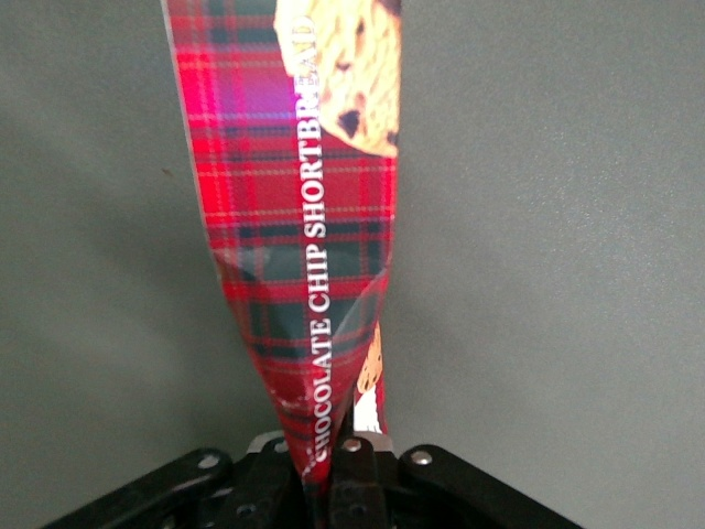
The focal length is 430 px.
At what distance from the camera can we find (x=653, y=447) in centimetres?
24.6

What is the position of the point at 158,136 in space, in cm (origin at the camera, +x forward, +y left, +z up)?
(16.0, 7.4, 5.0)

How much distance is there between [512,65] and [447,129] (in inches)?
1.29

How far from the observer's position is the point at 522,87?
16.3 centimetres

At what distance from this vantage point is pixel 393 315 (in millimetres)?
196

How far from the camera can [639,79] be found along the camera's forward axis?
17.0cm

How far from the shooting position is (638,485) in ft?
0.842

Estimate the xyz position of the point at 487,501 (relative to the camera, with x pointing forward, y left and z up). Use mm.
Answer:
(92, -28, -50)

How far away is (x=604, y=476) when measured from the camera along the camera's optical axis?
0.822ft

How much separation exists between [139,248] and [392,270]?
0.345 feet

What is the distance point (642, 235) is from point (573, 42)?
92 mm

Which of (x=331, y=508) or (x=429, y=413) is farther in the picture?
(x=429, y=413)

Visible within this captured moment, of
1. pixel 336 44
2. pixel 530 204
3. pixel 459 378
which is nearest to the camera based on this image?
pixel 336 44

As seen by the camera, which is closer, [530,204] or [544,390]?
[530,204]

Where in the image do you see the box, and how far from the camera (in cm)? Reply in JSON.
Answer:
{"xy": [302, 209], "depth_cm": 8.4}

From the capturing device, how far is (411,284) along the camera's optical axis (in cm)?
19.0

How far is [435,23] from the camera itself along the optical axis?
0.506 ft

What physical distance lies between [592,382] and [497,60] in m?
0.167
